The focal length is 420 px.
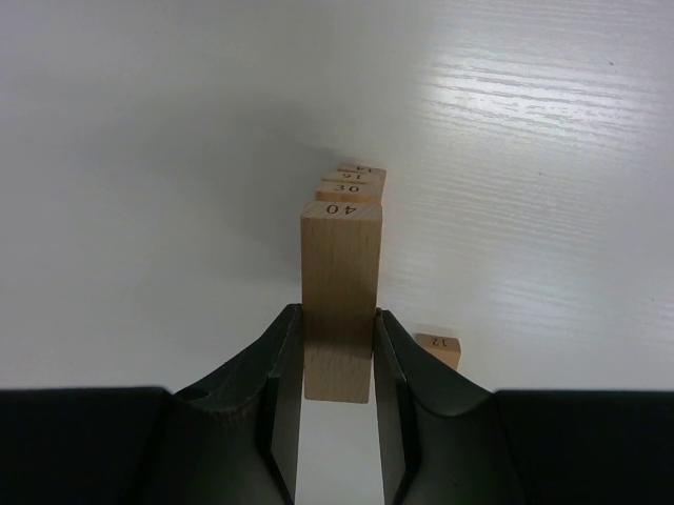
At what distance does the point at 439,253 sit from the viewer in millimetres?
233

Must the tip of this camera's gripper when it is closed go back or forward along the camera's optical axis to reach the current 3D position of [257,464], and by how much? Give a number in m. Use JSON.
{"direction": "back", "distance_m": 0.085}

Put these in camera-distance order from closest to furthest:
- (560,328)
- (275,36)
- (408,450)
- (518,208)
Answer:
1. (408,450)
2. (275,36)
3. (518,208)
4. (560,328)

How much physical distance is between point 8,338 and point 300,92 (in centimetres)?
27.8

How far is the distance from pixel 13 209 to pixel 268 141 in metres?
0.17

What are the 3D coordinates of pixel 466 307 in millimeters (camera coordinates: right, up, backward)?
(72, -30, -245)

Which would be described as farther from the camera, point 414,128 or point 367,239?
point 414,128

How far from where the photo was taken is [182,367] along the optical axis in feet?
0.95

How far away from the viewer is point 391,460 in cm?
8.7

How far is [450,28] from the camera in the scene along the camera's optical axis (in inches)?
7.38

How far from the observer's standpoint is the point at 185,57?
0.673 feet

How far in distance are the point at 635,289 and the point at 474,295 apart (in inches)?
3.45

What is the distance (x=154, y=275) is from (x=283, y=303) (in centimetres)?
8.4

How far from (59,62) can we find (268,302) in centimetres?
17.0

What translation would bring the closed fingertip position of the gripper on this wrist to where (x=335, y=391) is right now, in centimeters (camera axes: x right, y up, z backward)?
(-0.1, -2.8, -0.2)

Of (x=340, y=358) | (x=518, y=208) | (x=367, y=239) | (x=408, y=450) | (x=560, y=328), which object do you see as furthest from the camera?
(x=560, y=328)

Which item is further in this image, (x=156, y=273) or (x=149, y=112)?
(x=156, y=273)

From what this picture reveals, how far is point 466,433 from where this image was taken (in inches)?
1.72

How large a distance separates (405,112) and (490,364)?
162 millimetres

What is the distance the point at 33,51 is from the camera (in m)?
0.21

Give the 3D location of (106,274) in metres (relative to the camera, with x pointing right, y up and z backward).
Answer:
(-0.153, -0.011, -0.264)

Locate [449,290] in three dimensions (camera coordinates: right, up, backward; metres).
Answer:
(0.061, -0.019, -0.242)

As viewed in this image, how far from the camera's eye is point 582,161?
0.669 feet

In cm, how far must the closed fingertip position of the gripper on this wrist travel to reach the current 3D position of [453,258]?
10.8

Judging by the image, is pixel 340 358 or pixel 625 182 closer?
pixel 340 358

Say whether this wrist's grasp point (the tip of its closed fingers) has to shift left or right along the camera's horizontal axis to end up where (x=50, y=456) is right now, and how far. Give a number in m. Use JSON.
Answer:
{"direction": "left", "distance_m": 0.019}

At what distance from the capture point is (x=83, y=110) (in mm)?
222
